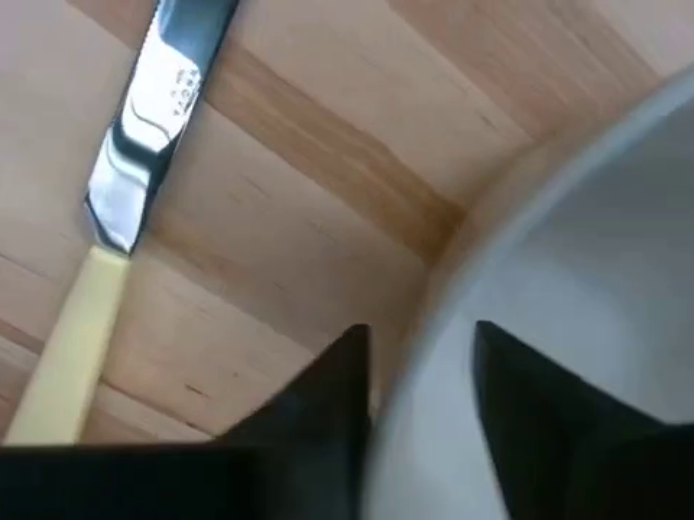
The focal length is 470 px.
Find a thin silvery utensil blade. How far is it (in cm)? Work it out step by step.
Pixel: (197, 29)
Endpoints: (120, 104), (183, 129)
Size in pixels = √((183 − 120)² + (129 − 104)²) = 68 px
Physical size ≈ 1.5 cm
Depth = focal length × physical size ÷ size in pixels = 470 × 1.5 ÷ 68 = 10.4 cm
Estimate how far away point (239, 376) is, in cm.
13.8
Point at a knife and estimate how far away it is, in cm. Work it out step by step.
Pixel: (116, 204)
Endpoints: (84, 208), (142, 229)
Size in pixels = √((142 − 84)² + (229 − 208)²) = 62 px
Physical size ≈ 1.4 cm
Depth = focal length × physical size ÷ size in pixels = 470 × 1.4 ÷ 62 = 10.6 cm
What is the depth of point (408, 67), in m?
0.108
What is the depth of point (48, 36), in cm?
9.8
